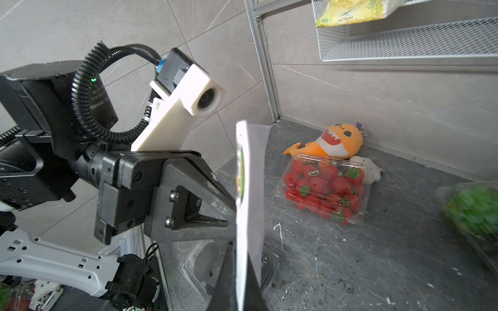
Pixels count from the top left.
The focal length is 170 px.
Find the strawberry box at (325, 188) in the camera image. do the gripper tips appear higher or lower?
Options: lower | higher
lower
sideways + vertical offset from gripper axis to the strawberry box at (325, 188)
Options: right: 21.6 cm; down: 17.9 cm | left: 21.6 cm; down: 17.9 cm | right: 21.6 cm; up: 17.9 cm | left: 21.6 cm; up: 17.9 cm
right: 21.6 cm; down: 17.9 cm
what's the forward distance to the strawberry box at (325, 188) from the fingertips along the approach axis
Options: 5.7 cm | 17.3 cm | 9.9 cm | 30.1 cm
30.1 cm
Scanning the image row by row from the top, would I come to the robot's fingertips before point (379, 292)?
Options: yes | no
yes
